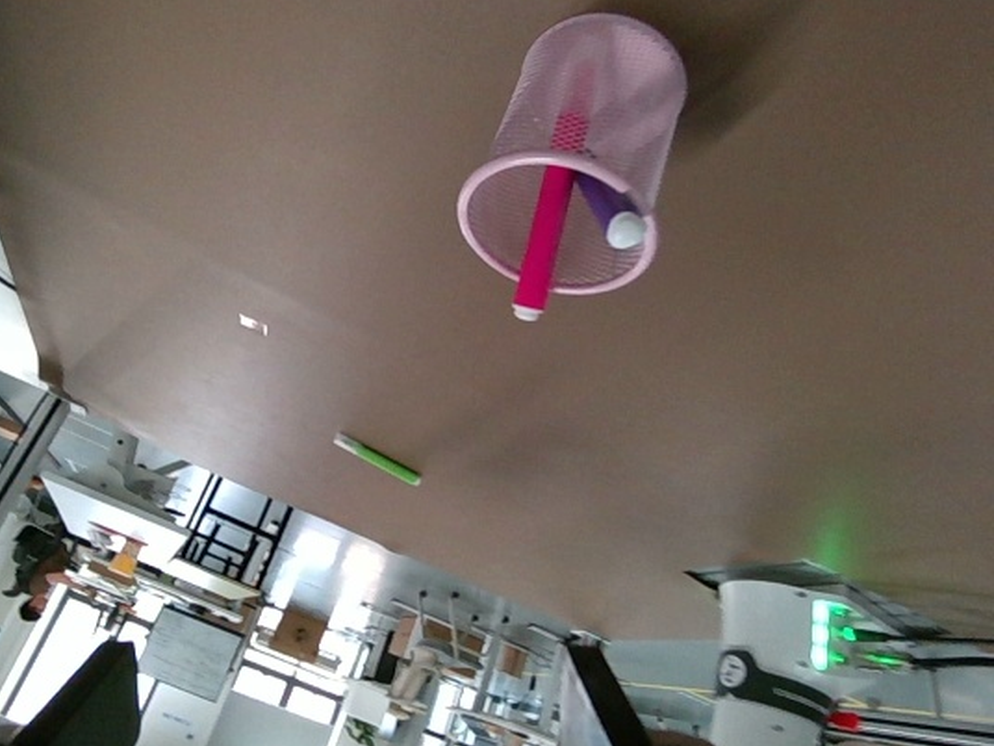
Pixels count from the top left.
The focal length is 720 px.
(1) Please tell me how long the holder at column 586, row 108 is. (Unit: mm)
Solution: Approx. 141 millimetres
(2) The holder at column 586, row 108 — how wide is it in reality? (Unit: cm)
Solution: Approx. 7.4 centimetres
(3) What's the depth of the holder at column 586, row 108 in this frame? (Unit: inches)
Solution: Approx. 12.5 inches
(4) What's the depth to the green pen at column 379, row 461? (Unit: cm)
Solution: Approx. 96.9 centimetres
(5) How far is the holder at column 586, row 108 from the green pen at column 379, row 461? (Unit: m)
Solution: Approx. 0.694 metres
